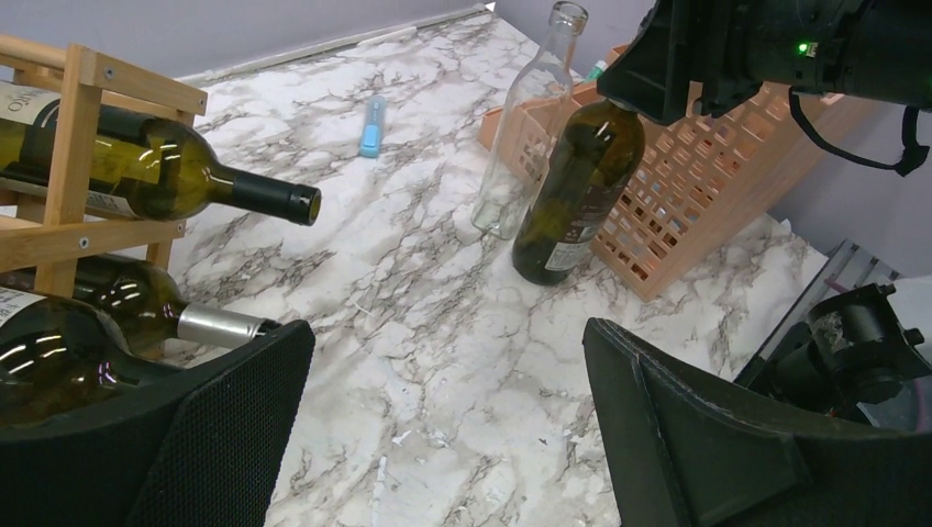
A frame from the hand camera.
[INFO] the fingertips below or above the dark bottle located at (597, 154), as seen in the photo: below
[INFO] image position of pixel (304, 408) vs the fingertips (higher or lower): lower
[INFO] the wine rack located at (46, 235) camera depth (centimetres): 26.4
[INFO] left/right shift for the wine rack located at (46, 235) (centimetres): 23.0 to the left
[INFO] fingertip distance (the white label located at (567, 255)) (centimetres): 35.6
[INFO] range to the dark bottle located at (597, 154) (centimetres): 39.5
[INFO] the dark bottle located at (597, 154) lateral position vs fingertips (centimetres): 11.5 to the right
